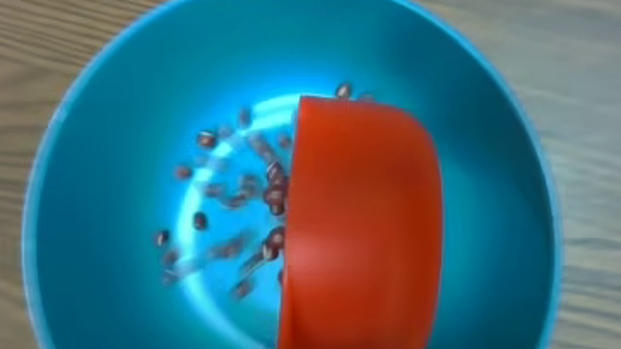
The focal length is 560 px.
In this image, the depth of pixel (101, 192) is roughly 204 millimeters.
The scene depth at pixel (67, 329) is 183 millimeters.
Comparing how far pixel (541, 252) and pixel (464, 218) are from the camera, the farther is pixel (464, 218).
Between pixel (223, 332) and pixel (490, 267), the nearer to the camera turns out to be pixel (490, 267).
Relative to the camera, pixel (603, 0) sits at a depth of 249 millimeters.
Pixel (603, 0) lies at a distance from pixel (541, 252) of about 150 millimeters.
